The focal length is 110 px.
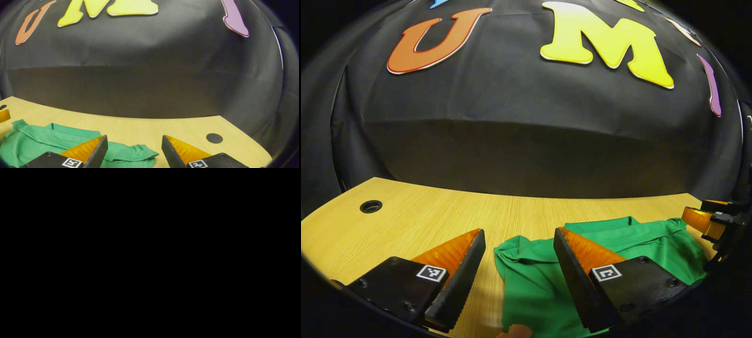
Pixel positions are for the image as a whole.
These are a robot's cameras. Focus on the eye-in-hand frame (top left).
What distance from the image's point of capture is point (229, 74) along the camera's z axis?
306mm

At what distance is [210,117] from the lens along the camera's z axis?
1.245 feet

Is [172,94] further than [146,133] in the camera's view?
Yes

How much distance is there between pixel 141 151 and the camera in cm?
18.8

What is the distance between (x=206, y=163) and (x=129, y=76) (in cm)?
26.4

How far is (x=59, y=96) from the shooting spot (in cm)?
28.4

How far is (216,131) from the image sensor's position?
28.0cm

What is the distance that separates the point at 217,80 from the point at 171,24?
0.239 m

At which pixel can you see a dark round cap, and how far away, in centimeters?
(214, 138), 24.4 centimeters

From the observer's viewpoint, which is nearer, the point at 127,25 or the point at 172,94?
the point at 127,25

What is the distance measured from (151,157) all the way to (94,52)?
1.010 feet

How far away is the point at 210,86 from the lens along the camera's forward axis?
12.64 inches

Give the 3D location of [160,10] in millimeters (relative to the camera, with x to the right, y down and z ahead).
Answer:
(38, -239, 251)

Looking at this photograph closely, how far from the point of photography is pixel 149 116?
0.344 m

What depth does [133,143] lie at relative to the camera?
0.222 m

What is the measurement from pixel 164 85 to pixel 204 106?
18.5 cm

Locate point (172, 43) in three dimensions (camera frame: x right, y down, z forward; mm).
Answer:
(63, -119, 266)

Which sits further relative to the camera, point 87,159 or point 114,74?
point 114,74
